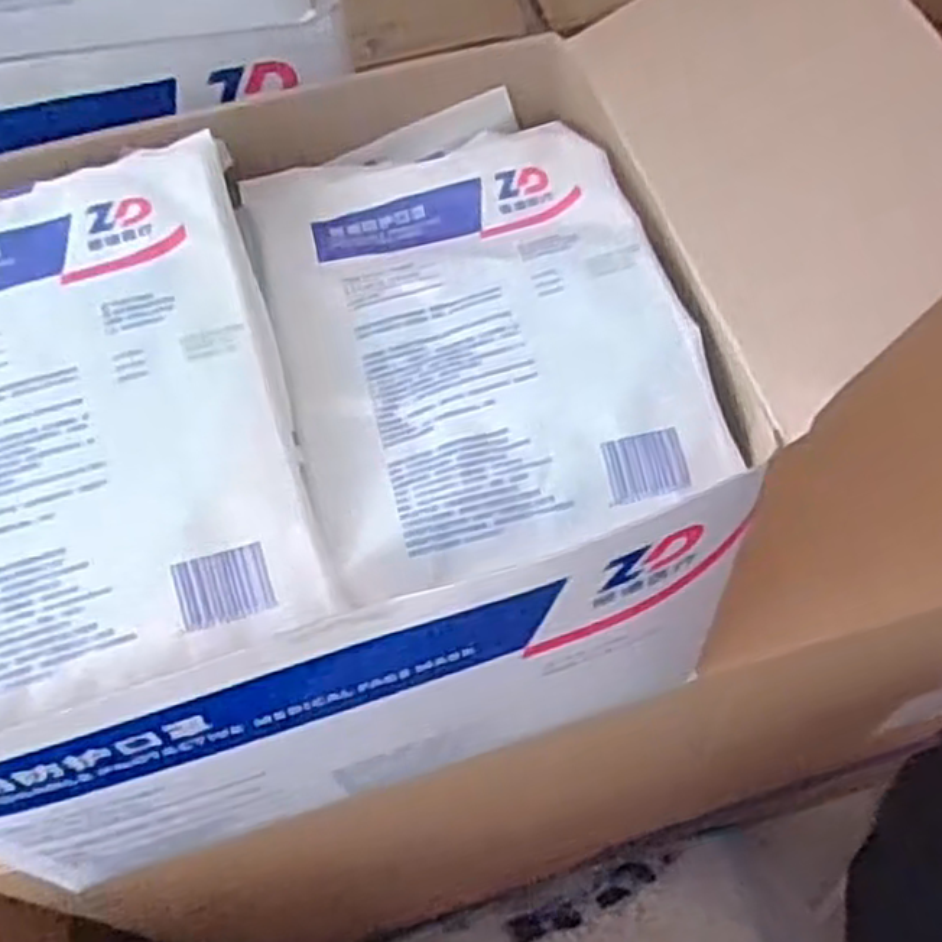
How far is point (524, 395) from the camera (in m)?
0.320
